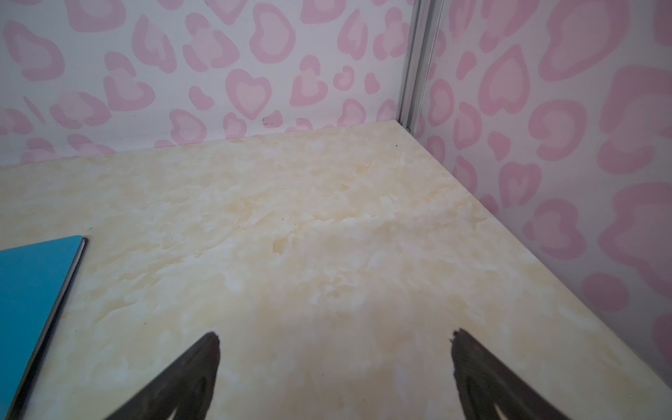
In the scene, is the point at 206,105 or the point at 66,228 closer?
the point at 66,228

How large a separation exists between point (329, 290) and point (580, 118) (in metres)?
0.29

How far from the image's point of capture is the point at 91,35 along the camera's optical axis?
31.5 centimetres

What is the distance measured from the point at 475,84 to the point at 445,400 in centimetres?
36.3

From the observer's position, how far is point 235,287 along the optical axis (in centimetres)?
20.5

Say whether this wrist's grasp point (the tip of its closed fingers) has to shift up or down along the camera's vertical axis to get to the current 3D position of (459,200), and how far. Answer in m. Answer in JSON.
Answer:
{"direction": "up", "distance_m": 0.062}

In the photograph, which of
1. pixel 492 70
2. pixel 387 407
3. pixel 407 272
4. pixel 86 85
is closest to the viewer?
pixel 387 407

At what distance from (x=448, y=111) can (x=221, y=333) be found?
42.4 cm

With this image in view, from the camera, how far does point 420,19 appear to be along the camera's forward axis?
379mm

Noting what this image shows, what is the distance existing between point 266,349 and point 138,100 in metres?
0.41

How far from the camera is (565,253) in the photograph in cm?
25.7

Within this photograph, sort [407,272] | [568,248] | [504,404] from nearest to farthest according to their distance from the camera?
1. [504,404]
2. [407,272]
3. [568,248]

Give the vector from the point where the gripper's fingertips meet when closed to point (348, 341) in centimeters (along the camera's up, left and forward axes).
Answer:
(-4.0, -1.2, 8.0)

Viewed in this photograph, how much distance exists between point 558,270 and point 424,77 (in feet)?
1.12

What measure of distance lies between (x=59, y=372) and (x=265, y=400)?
0.15 m

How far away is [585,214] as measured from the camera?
23.7cm

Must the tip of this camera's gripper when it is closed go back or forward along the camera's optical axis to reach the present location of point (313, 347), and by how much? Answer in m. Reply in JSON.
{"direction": "forward", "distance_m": 0.077}

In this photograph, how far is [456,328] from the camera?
18.0 centimetres

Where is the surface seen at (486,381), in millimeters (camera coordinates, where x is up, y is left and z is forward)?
(-49, -47, 72)

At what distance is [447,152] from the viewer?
1.326 feet

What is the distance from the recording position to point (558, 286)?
8.04 inches

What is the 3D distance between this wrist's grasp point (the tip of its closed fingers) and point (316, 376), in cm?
8.5

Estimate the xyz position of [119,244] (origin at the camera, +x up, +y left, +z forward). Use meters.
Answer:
(-0.032, 0.219, 0.240)

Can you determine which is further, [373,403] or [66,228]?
[66,228]

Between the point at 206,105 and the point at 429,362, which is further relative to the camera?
the point at 206,105

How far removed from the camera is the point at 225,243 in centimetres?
24.0

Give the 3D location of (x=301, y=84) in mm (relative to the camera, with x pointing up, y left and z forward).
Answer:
(208, 57, 413)
